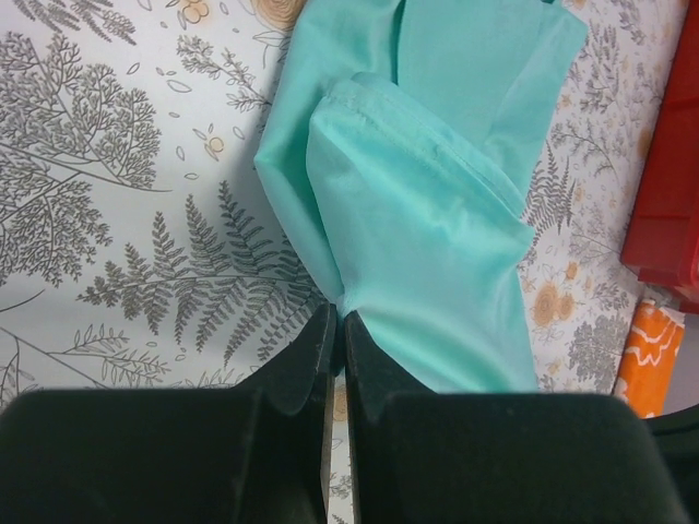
Input: Depth estimate for the point at (260, 201), please.
Output: 24.1 centimeters
Input: Depth reading at the point at (488, 63)?
Output: 32.0 centimeters
Input: what depth is the point at (67, 346) at
Output: 19.5 centimeters
Input: How do the point at (312, 372) and the point at (147, 152) compare, which is closer to the camera?
Output: The point at (312, 372)
Input: How far into the scene is the point at (259, 330), counting from the camera?
Output: 25.1 centimeters
Input: Say the depth of the point at (194, 200).
Output: 22.0 centimeters
